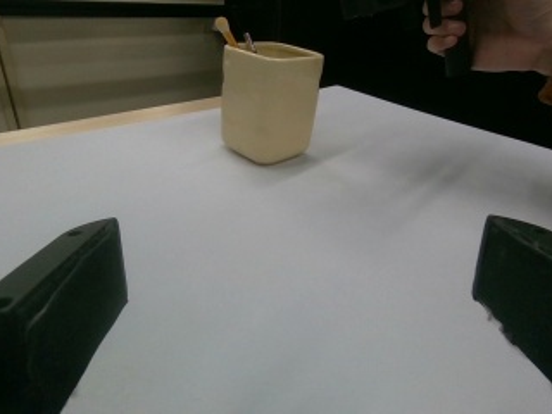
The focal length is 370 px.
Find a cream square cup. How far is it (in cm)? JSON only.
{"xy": [271, 85], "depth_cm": 34.9}
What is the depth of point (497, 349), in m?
0.220
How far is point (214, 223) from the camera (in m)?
0.304
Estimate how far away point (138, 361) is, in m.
0.192
